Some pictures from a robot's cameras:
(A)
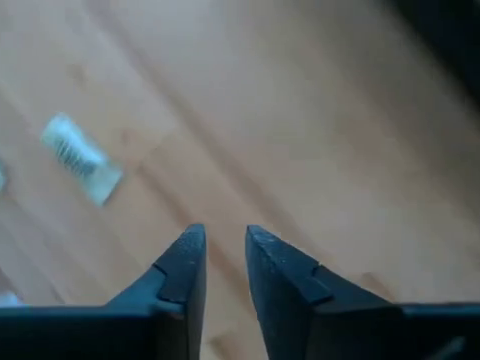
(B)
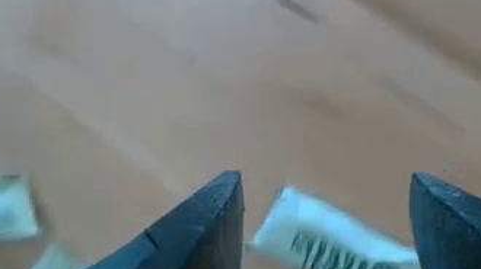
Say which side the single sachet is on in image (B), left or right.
right
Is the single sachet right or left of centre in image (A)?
left
